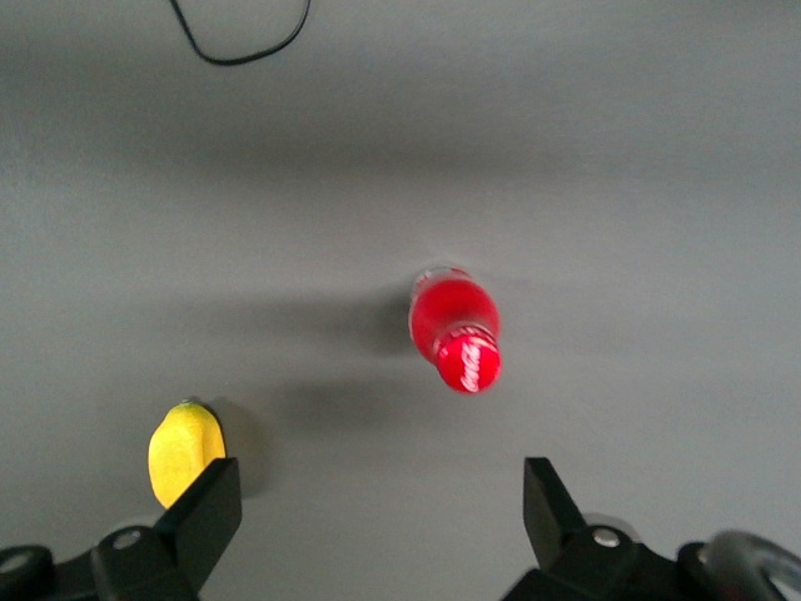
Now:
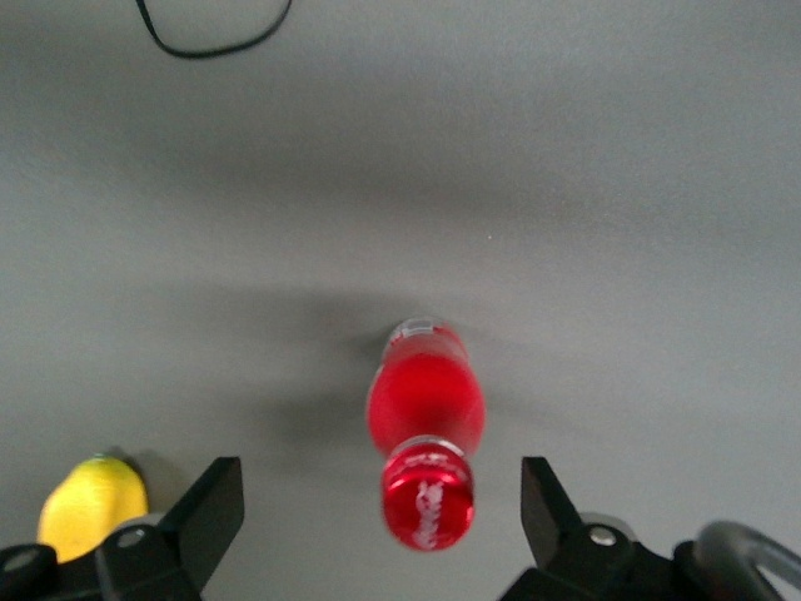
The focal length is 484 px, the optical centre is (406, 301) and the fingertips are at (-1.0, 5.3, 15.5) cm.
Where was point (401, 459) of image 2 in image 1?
[447, 335]
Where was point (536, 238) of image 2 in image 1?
[527, 190]
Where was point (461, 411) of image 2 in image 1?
[483, 310]
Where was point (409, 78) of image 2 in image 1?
[411, 66]
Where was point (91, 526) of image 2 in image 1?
[189, 455]
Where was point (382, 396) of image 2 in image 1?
[421, 311]
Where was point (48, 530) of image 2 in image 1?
[155, 460]
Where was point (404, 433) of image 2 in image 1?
[444, 325]
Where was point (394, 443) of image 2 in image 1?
[438, 332]
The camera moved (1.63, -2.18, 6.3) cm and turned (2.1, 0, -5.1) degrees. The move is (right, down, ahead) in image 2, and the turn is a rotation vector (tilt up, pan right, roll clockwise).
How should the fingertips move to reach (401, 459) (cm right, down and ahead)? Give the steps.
In image 1: (447, 335)
Lens distortion: small
Corrected for the turn = (447, 335) rotated by (-2.1, 0, 5.1) degrees = (443, 356)
Parallax in y = 356 - 459 = -103 px
Pixels from centre = 356 - 301 = 55 px
Depth = (focal length × move down - pixels from centre × move ahead) / parallax = (484 × (-2.18) - 55 × 6.3) / (-103) = (-1055.12 - 346.5) / (-103) = -1401.62 / (-103) = 13.6 cm
Right of the camera = (x - centre x) × depth / focal length = (401 - 406) × 13.6 / 484 = -0.1 cm
Down from the camera = (y - centre y) × depth / focal length = (459 - 301) × 13.6 / 484 = 4.4 cm
From the fingertips = (right, down, depth) - fingertips = (-0.1, 4.4, 13.6) - (-1.0, 5.3, 15.5) = (0.9, -0.9, -1.9) cm
Would the fingertips close on that exact spot? maybe
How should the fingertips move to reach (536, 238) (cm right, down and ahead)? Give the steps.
In image 1: (527, 190)
Lens distortion: small
Corrected for the turn = (527, 190) rotated by (-2.1, 0, 5.1) degrees = (535, 220)
Parallax in y = 220 - 238 = -18 px
Pixels from centre = 220 - 301 = -81 px
Depth = (focal length × move down - pixels from centre × move ahead) / parallax = (484 × (-2.18) - (-81) × 6.3) / (-18) = (-1055.12 - (-510.3)) / (-18) = -544.82 / (-18) = 30.3 cm
Right of the camera = (x - centre x) × depth / focal length = (536 - 406) × 30.3 / 484 = 8.1 cm
Down from the camera = (y - centre y) × depth / focal length = (238 - 301) × 30.3 / 484 = -3.9 cm
From the fingertips = (right, down, depth) - fingertips = (8.1, -3.9, 30.3) - (-1.0, 5.3, 15.5) = (9.1, -9.2, 14.8) cm
Would the fingertips close on that exact spot? no
